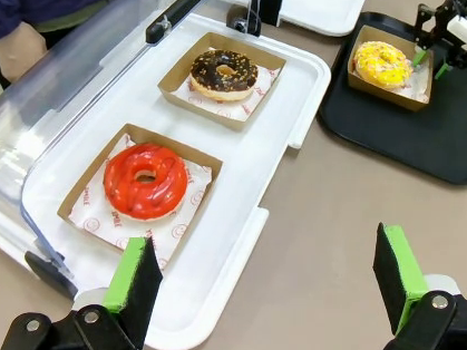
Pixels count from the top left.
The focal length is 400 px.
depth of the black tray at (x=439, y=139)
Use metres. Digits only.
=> 0.547
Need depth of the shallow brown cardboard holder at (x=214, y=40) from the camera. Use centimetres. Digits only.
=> 60.4
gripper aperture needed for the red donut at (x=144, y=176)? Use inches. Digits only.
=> 3.5
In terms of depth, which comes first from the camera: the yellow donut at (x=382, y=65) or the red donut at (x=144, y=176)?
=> red donut
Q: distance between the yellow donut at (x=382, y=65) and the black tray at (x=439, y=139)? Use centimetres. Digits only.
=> 14.3
